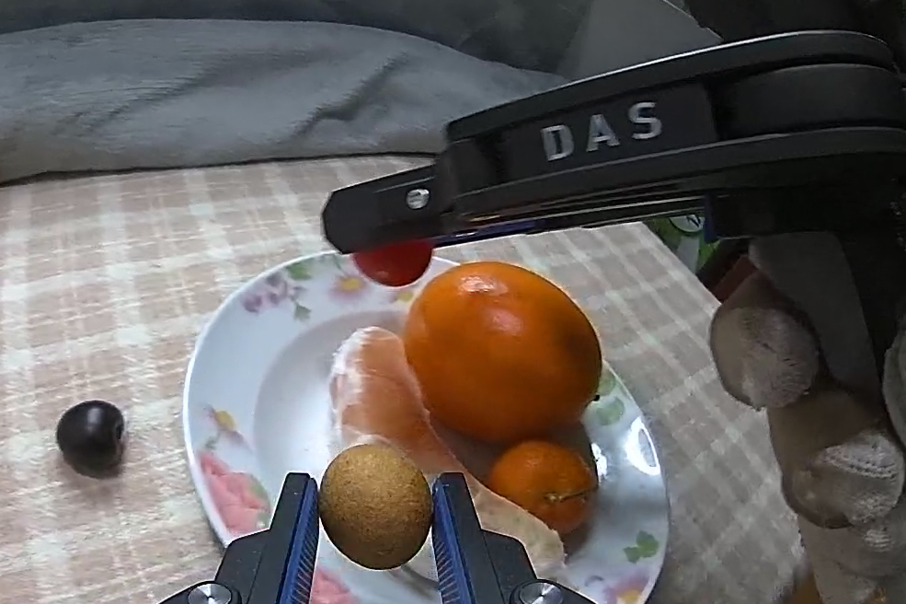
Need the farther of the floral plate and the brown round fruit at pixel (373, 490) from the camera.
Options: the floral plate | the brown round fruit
the floral plate
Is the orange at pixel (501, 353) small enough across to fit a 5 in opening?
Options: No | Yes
Yes
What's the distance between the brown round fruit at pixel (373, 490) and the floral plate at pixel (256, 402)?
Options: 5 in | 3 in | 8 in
3 in
